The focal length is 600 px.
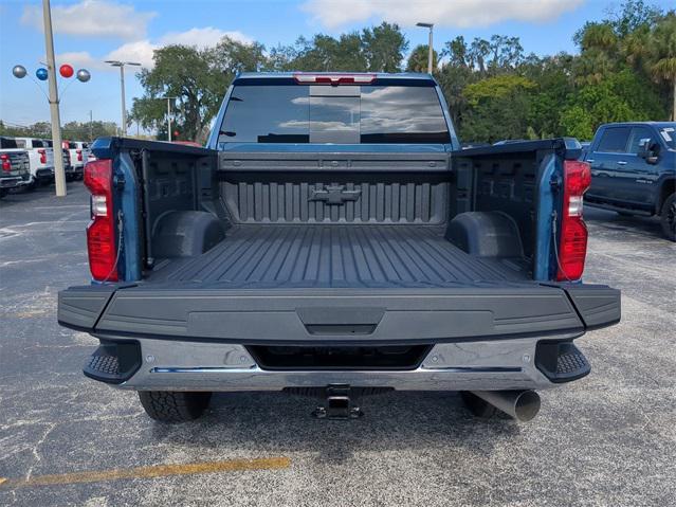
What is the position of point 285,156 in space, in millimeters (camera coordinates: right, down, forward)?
(-381, -700, 4339)

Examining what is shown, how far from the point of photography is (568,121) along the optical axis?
38888 mm

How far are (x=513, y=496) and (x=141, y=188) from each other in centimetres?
235

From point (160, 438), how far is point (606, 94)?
39151mm

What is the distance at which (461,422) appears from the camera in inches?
148

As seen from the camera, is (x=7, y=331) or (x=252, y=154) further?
(x=7, y=331)

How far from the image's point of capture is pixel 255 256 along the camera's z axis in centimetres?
350

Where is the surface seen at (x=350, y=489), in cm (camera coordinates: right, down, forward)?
(6, 117, 300)

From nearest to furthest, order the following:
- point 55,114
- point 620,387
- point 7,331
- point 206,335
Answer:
point 206,335 → point 620,387 → point 7,331 → point 55,114

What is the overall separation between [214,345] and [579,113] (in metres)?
40.2

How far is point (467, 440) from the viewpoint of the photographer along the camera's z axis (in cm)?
353

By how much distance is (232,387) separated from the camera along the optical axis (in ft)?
8.78

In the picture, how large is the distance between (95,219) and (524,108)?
192 feet

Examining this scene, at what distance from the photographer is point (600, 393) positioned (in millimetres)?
4213

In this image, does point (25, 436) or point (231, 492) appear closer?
point (231, 492)

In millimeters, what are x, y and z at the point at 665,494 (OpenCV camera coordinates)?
(1597, 1175, 2941)

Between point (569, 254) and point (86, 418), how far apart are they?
3040mm

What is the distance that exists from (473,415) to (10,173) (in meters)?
17.5

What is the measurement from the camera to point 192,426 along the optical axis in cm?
371

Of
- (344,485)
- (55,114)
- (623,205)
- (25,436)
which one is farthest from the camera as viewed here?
(55,114)

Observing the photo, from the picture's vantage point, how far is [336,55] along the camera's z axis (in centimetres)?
7175

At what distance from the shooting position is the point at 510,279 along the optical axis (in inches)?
115
